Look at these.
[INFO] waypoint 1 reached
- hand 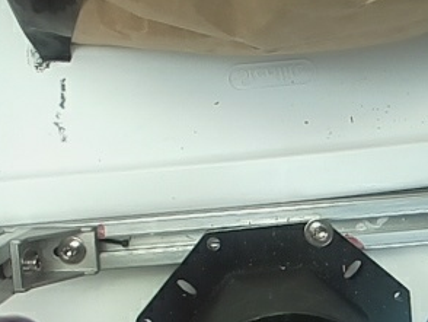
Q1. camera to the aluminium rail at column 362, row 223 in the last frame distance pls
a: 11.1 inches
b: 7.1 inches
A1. a

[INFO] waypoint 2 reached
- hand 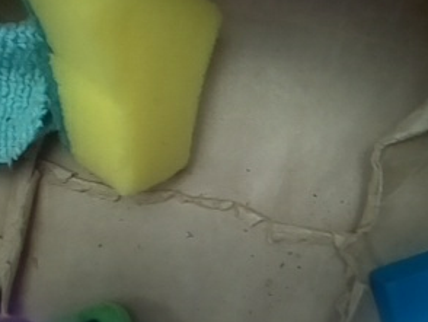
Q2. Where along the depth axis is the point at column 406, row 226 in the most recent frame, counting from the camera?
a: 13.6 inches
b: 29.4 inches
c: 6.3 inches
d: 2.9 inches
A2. c

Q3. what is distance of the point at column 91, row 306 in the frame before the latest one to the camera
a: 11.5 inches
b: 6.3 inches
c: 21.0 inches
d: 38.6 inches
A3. a

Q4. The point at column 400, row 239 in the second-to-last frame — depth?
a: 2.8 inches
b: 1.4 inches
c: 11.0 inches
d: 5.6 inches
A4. c

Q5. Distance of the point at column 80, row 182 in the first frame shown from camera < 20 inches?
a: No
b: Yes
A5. b

